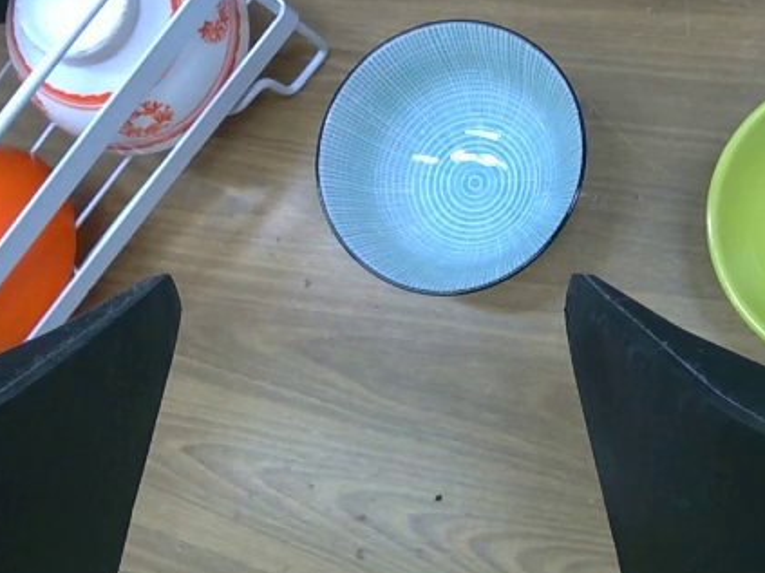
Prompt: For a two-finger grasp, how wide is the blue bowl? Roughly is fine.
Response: 11 centimetres

